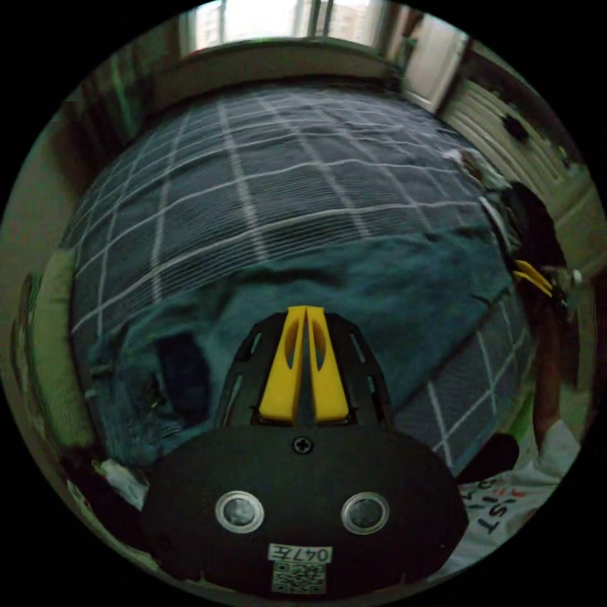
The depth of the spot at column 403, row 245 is 28.5 centimeters.
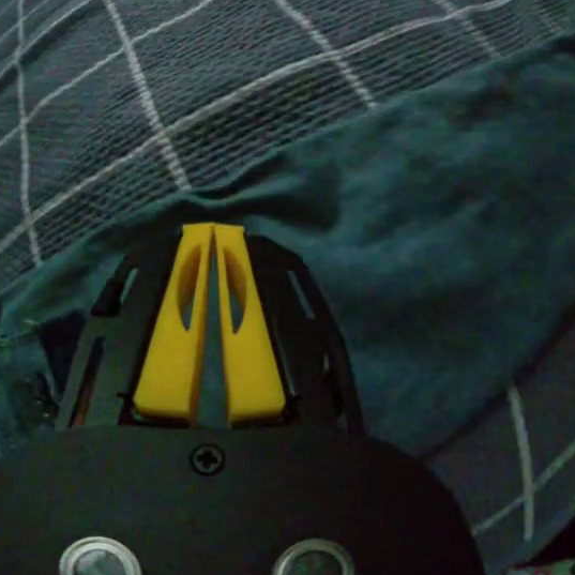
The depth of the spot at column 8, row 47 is 26.6 centimeters.
